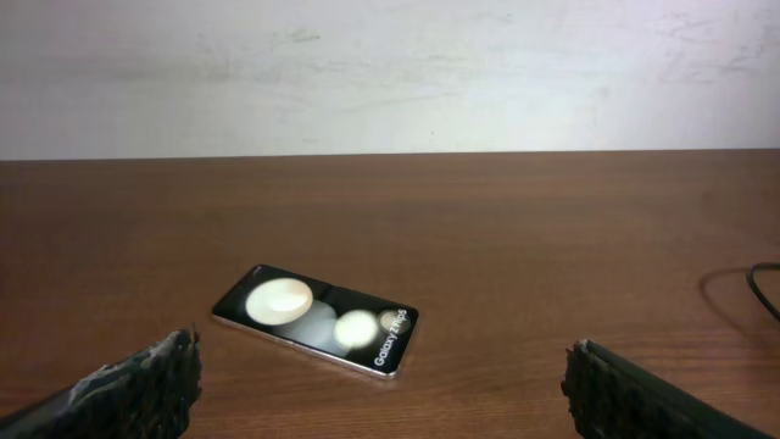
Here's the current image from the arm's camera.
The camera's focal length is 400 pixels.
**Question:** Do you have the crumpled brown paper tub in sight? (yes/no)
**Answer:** no

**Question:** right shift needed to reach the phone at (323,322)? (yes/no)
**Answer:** no

